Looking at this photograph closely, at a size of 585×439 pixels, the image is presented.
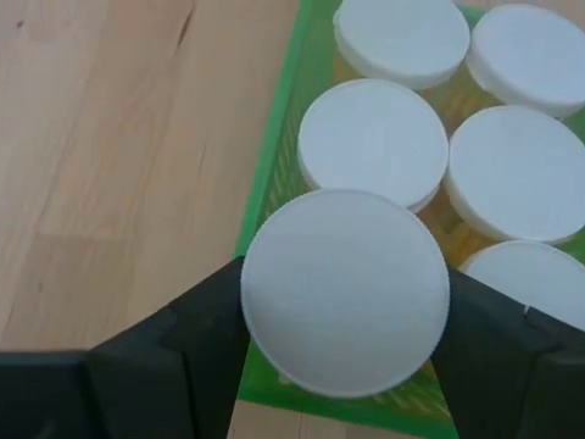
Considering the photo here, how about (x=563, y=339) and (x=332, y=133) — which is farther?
(x=332, y=133)

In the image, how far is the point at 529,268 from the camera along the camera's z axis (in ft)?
0.348

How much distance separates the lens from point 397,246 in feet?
0.289

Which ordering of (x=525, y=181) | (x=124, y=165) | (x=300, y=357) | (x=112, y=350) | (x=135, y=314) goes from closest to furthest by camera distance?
(x=112, y=350), (x=300, y=357), (x=525, y=181), (x=135, y=314), (x=124, y=165)

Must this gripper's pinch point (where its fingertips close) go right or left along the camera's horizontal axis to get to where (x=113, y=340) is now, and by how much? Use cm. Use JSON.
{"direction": "left", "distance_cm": 4.0}

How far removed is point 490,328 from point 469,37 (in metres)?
0.106

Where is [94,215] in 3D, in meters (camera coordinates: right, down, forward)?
(-0.090, -0.002, 0.178)

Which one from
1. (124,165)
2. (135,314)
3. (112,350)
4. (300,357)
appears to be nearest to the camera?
(112,350)

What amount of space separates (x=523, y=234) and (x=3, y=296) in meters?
0.196

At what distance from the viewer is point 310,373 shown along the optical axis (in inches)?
3.29

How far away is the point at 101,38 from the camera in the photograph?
211mm

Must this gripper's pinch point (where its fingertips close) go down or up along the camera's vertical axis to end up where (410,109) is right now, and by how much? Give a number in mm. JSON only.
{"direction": "up", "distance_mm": 53}

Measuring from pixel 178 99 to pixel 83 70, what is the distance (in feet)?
0.176

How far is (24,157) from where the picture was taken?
0.186 m

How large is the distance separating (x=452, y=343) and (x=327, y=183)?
0.053 metres

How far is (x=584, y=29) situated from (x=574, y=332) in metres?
0.241

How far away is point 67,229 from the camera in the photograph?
0.574 feet

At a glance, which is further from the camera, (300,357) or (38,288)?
(38,288)

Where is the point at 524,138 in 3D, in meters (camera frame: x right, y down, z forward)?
(0.072, -0.025, 0.122)

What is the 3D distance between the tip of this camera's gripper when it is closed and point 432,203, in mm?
41

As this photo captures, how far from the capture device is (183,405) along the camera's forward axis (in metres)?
0.064

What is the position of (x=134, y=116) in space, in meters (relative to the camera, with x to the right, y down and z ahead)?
(-0.078, -0.051, 0.196)

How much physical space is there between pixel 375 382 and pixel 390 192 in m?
0.053

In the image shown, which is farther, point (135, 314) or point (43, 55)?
point (43, 55)

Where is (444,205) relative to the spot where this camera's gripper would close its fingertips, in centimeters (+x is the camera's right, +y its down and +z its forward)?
(3.5, -2.2, 1.0)

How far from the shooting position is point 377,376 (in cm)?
8.2

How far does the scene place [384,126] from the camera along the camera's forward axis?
4.76 inches
